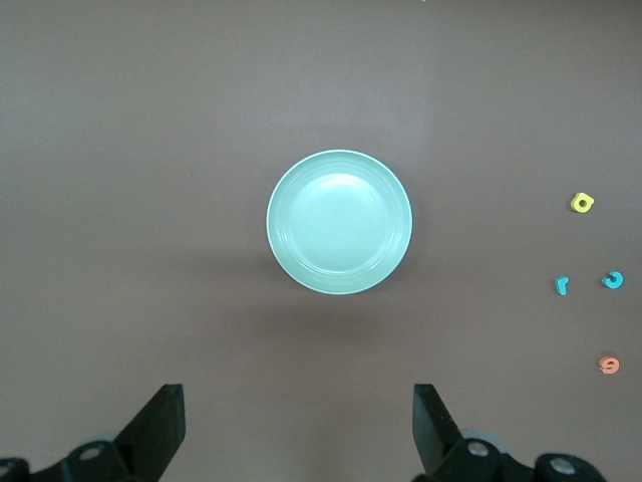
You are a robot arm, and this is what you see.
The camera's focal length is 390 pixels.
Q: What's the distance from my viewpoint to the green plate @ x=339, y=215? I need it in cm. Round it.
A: 55 centimetres.
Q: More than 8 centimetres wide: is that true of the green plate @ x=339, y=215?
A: Yes.
